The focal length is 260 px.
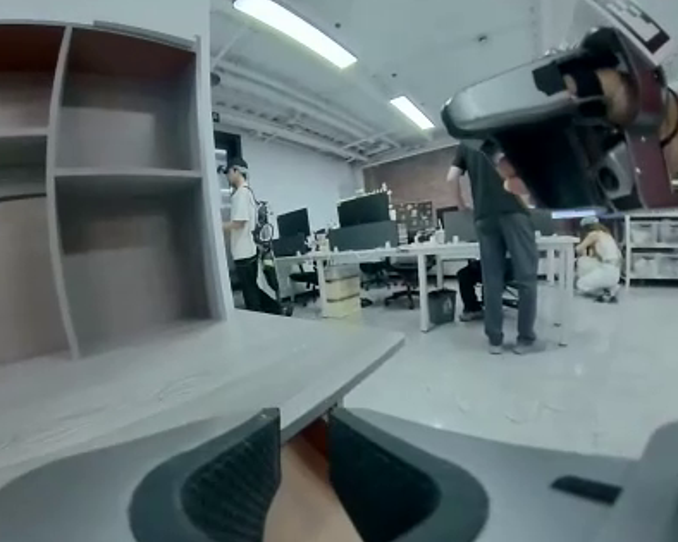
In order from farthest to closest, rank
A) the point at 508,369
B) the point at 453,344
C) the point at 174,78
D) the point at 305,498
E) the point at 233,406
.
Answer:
the point at 453,344 > the point at 508,369 > the point at 174,78 > the point at 305,498 > the point at 233,406

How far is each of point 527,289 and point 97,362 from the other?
204.5 cm

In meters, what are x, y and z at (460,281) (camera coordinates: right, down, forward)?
(1.158, 0.093, 2.400)

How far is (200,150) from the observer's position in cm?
41.7

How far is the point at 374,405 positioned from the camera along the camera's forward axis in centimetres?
132.7

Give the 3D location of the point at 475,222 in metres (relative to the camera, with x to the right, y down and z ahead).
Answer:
(0.947, -0.332, 1.709)

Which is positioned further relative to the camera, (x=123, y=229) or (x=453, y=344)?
(x=453, y=344)

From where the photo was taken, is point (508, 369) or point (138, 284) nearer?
point (138, 284)

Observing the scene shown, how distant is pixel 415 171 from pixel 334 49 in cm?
338.6

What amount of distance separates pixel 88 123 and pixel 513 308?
10.638 ft

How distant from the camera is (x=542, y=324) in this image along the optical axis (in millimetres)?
1975

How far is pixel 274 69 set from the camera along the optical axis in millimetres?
2389

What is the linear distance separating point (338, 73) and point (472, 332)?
10.204 ft

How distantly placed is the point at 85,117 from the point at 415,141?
518.0 centimetres

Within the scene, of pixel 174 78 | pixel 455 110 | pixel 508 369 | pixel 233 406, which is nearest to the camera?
pixel 455 110

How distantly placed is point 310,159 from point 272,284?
2834mm

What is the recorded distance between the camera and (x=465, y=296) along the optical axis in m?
2.411

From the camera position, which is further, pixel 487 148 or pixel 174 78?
pixel 174 78

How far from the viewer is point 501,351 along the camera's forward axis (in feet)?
5.468

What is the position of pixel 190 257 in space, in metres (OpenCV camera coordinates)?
(-0.314, -0.031, 0.492)

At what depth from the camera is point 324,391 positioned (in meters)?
0.193

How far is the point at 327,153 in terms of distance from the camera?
4640 mm

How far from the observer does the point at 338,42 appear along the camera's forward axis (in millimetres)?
1719
